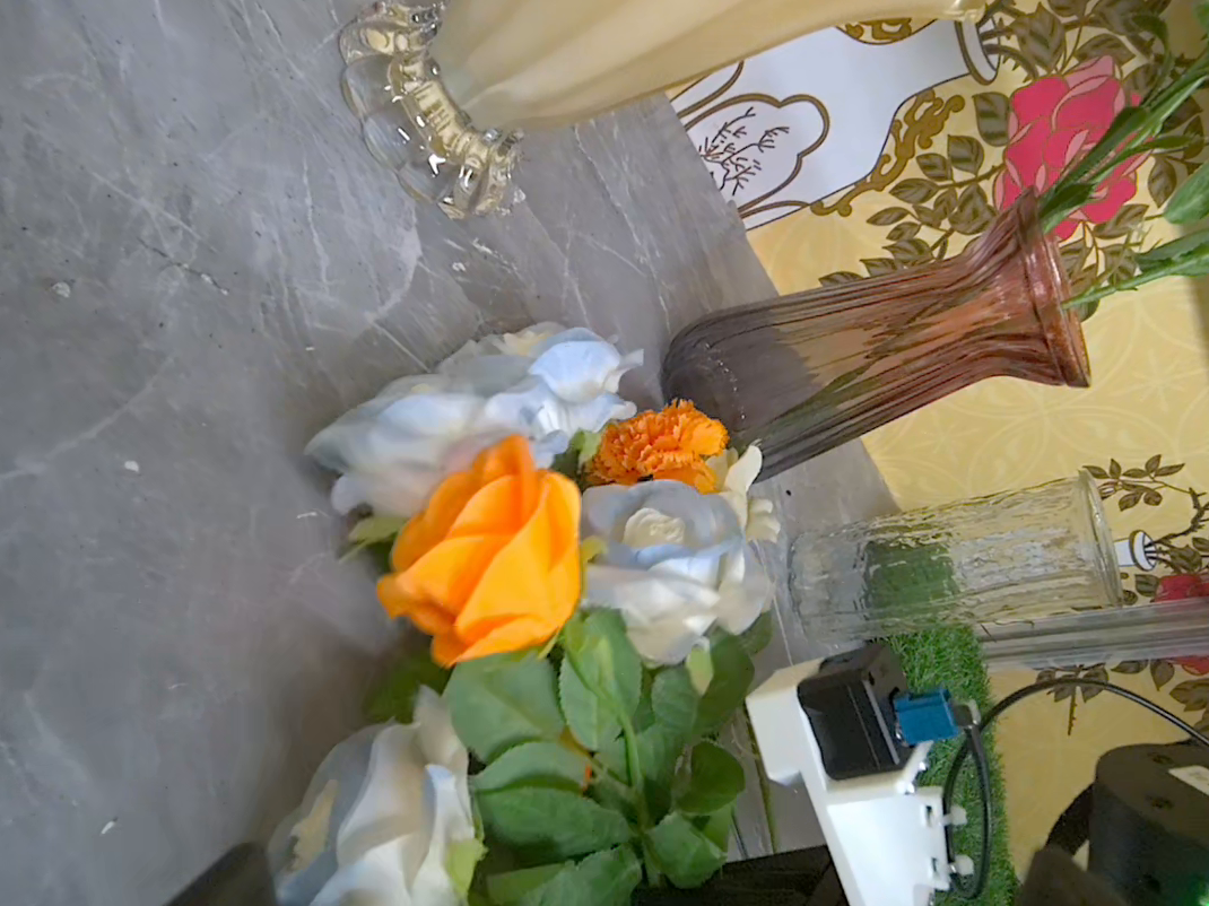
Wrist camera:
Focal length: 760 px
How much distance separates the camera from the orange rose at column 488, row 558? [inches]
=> Around 8.6 inches.
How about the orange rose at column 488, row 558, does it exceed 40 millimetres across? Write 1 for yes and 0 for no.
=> 1
